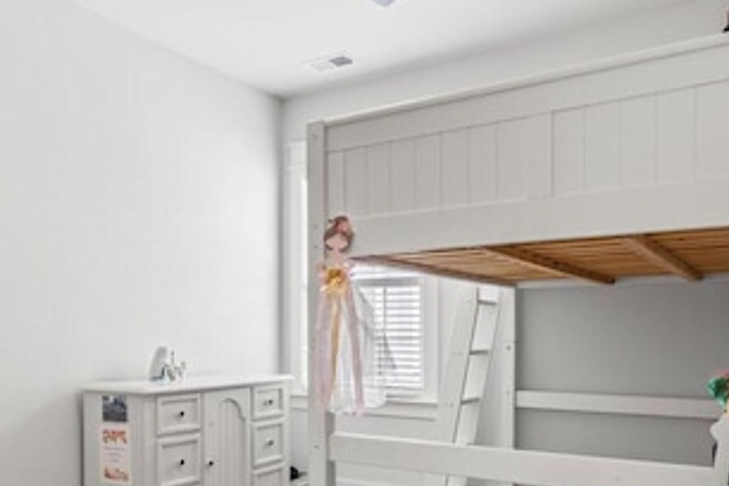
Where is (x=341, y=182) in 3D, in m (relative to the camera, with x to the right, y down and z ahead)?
(-0.08, -0.17, 2.09)

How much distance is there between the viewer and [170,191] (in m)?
3.76

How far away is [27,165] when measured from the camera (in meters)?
2.98

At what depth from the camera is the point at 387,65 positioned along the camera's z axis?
421cm

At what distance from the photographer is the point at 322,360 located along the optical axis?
2.05m

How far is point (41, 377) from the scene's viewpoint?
9.61ft

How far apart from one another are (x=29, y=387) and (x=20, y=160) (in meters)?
0.99

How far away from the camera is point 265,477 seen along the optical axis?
140 inches

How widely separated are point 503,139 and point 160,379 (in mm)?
2268

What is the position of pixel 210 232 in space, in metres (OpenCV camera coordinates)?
(-0.91, -0.05, 4.03)

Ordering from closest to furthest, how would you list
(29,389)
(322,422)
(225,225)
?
(322,422) < (29,389) < (225,225)

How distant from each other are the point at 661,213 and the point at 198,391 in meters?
2.20

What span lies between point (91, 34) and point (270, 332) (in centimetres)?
203

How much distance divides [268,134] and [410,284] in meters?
1.34

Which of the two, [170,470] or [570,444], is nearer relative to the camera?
[170,470]

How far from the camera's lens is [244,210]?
4.32 metres

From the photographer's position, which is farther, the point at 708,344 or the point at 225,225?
the point at 225,225

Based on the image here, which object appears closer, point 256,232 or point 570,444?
point 570,444

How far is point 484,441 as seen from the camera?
12.5 ft

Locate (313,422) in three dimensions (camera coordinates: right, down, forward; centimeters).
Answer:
(-16, 55, 207)

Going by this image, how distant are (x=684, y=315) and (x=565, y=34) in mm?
1516

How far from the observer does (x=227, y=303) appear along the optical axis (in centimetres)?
411

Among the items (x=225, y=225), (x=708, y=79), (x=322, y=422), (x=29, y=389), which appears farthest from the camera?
(x=225, y=225)
